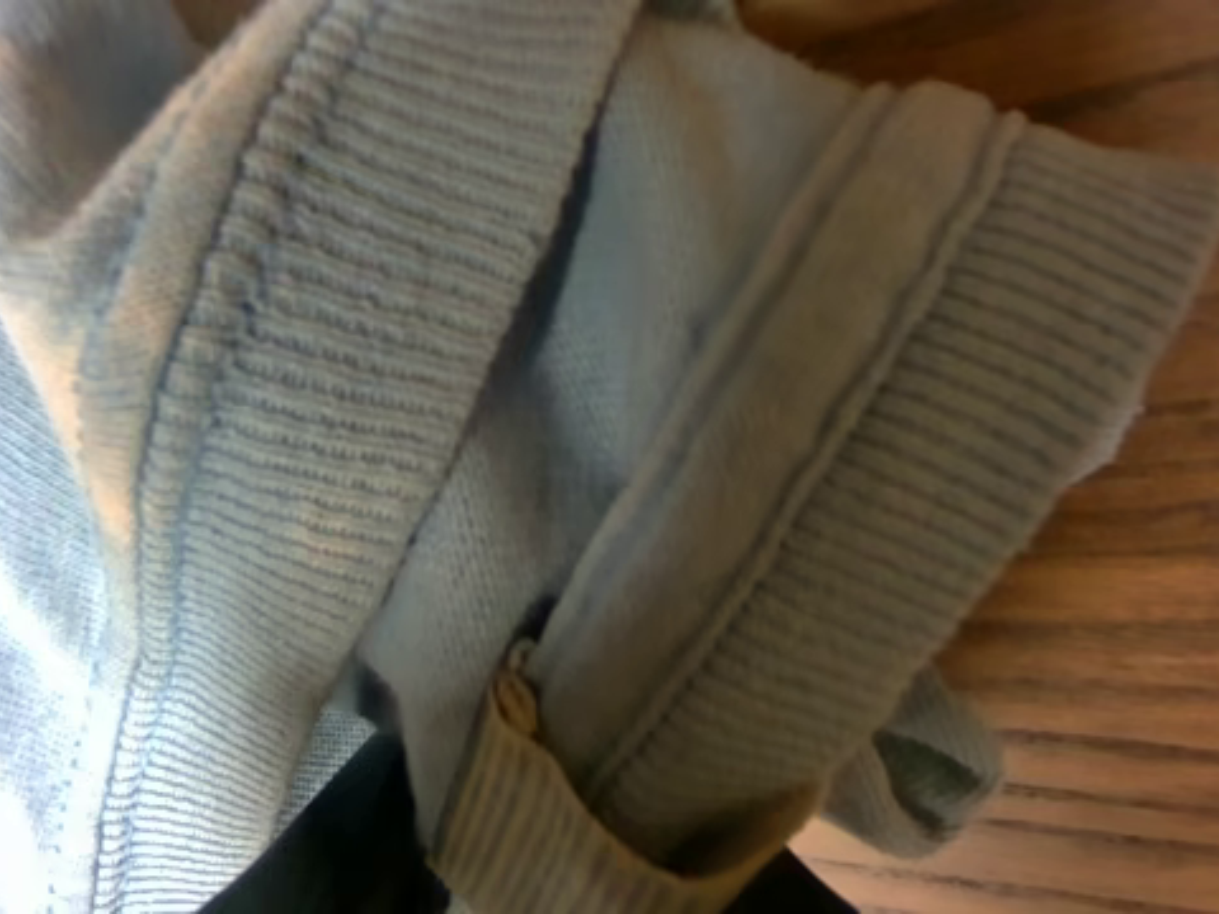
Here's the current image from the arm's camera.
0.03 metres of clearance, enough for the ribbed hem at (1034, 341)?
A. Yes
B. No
A
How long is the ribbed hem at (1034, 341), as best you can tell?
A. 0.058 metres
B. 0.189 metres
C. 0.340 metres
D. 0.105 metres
A
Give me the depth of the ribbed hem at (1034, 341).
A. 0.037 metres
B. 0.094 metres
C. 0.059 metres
C
